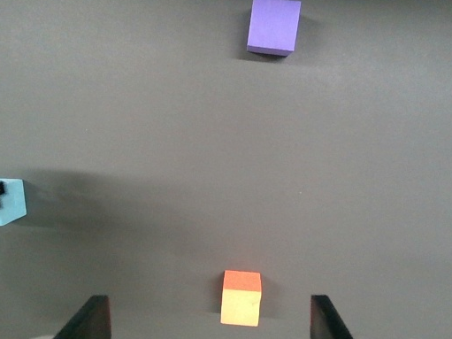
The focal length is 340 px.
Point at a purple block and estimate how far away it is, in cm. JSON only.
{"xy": [275, 25], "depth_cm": 44.0}
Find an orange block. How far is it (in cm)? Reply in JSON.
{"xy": [241, 297], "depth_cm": 53.2}
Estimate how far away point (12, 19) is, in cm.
50.6
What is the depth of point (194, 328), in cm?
61.6
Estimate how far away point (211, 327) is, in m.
0.613
